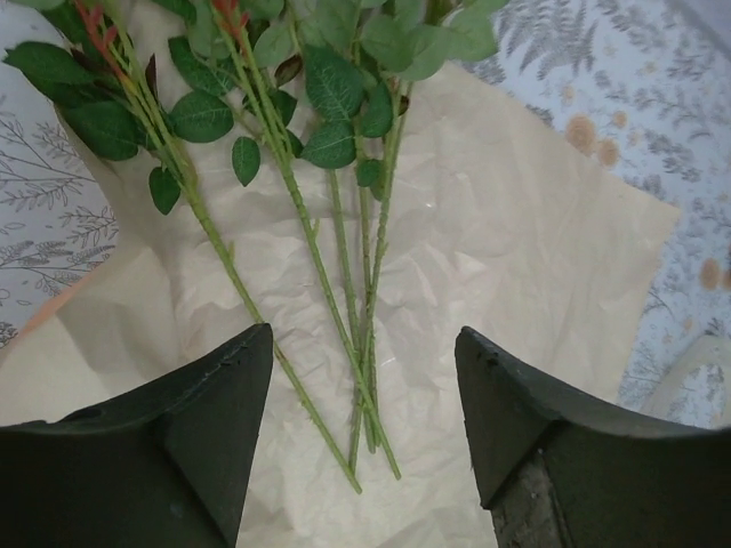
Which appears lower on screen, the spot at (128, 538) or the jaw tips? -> The spot at (128, 538)
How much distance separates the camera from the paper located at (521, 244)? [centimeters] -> 39.6 centimetres
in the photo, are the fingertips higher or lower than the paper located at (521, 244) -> Lower
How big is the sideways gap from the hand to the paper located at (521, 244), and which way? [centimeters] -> Right 13.8 centimetres
